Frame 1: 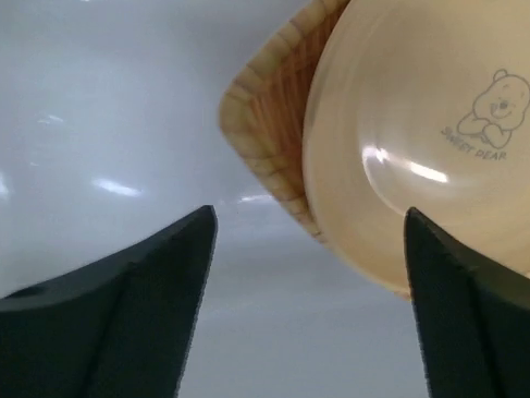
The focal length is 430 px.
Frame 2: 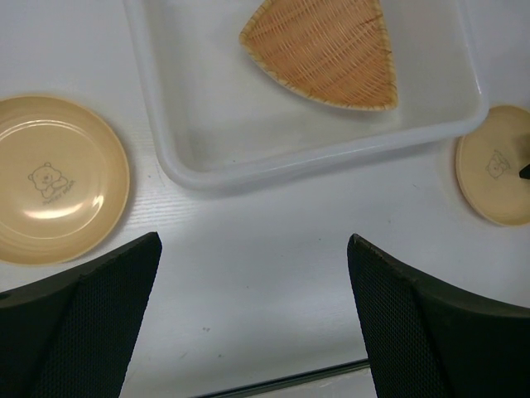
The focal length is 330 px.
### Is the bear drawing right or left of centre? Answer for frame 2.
left

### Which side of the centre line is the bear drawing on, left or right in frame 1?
right

